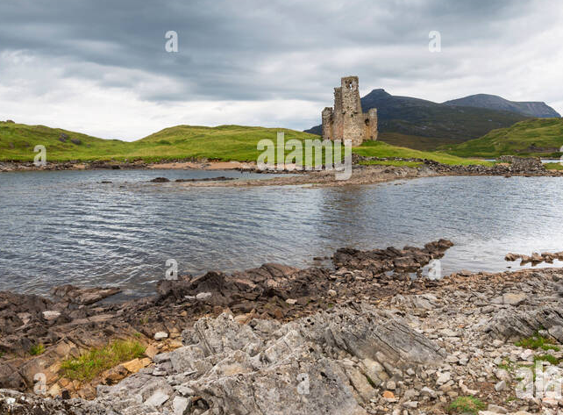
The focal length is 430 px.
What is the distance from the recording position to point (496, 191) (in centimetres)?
6920

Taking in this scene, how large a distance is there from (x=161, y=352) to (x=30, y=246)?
84.1ft

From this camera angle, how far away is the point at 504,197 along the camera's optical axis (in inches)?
2431

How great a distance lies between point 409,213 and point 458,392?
39.9m

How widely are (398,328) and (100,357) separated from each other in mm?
10139

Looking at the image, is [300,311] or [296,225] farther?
[296,225]

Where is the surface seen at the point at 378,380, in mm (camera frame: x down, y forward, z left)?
(4960, 12398, -2845)

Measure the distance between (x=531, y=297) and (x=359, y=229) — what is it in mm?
23191

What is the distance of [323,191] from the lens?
2801 inches

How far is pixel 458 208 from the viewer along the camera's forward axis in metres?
52.9

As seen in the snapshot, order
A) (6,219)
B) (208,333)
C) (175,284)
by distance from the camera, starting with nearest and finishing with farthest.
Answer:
(208,333) → (175,284) → (6,219)

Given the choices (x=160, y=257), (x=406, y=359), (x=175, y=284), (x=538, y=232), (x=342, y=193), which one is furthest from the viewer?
(x=342, y=193)

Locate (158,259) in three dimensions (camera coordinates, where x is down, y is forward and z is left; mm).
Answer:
(3720, 31925, 8754)

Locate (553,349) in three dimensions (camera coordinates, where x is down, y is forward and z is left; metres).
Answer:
(4.46, 13.20, -8.60)

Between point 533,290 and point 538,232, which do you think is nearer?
point 533,290

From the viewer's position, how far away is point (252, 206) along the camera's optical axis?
55.8m

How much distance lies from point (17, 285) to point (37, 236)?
1481 cm

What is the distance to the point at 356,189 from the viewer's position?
73062 millimetres

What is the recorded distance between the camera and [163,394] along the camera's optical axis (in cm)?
1170

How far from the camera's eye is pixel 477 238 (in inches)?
1460

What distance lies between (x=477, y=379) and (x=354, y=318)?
3.97 m

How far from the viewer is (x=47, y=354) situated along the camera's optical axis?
1516cm

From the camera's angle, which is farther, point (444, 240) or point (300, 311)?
point (444, 240)
